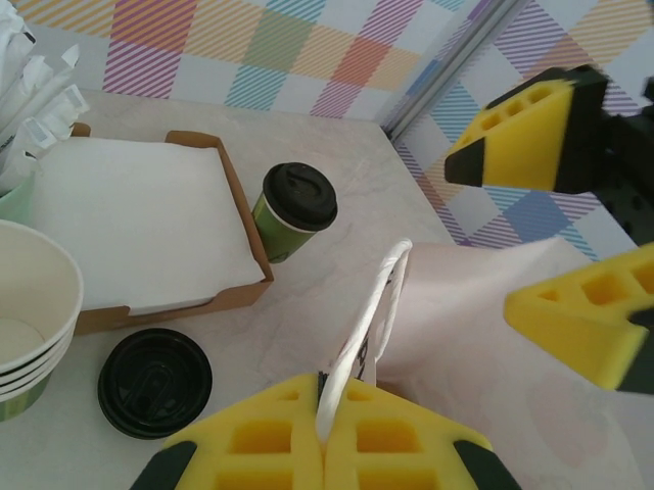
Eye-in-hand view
Comparing the brown box at pixel (107, 319) with the cup at pixel (296, 206), the object at greater depth is the cup.
The real width of the cup at pixel (296, 206) is roughly 0.095 m.
